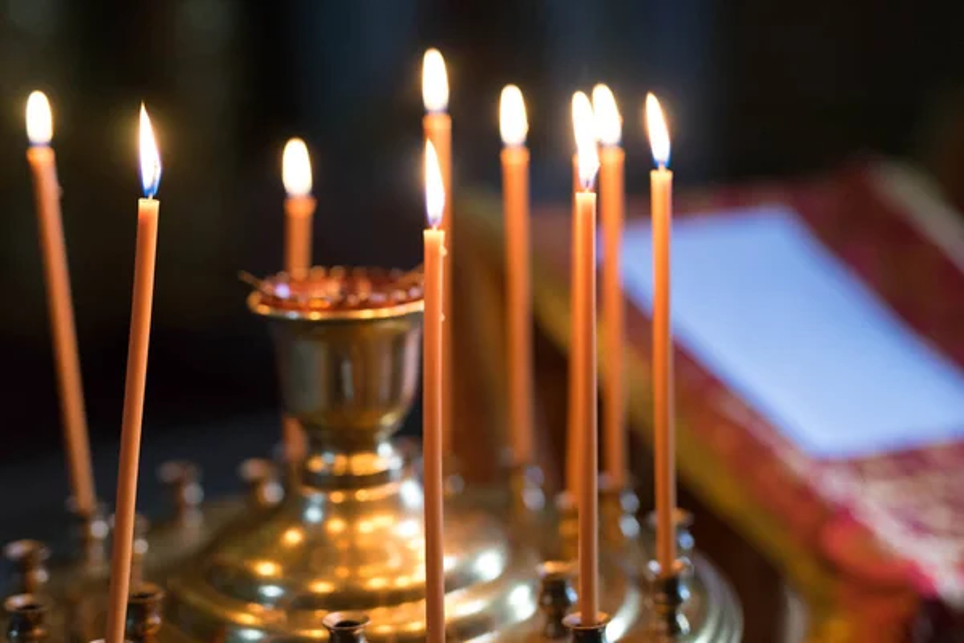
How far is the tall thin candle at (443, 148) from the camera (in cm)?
98.4
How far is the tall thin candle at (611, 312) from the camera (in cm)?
98.4
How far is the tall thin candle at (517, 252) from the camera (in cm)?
102.1
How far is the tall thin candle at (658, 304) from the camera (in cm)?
88.6
